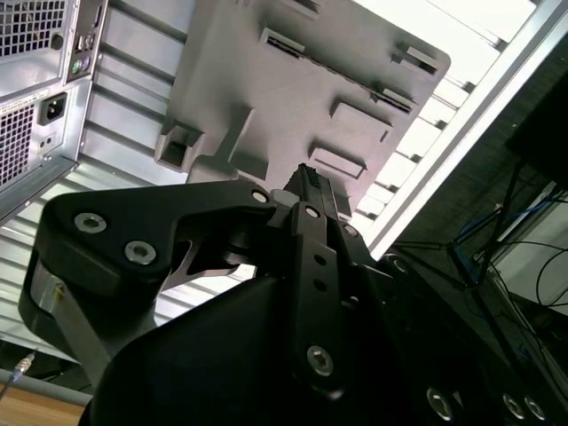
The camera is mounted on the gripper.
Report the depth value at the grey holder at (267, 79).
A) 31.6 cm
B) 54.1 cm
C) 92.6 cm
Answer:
A)
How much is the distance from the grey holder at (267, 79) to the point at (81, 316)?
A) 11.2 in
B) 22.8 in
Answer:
A)
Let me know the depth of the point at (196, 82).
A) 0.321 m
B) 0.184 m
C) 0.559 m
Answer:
A)
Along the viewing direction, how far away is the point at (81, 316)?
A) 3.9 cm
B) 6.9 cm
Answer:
B)
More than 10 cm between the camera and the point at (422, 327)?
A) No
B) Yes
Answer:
A)
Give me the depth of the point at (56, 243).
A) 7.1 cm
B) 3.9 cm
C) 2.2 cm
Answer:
A)
